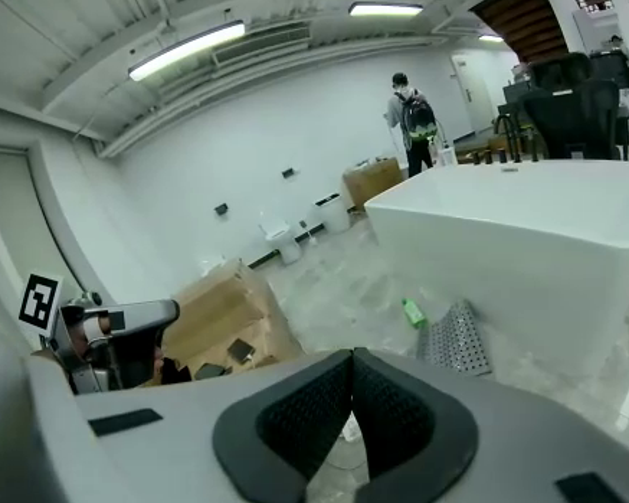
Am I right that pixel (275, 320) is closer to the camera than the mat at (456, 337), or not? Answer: No.
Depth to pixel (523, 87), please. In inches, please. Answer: 74.4 inches.
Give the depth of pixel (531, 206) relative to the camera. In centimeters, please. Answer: 50.1 centimeters.
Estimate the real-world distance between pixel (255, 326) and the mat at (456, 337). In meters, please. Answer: 0.894 meters.
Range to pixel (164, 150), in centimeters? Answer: 281.6 centimeters.
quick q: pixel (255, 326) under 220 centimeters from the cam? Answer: Yes.
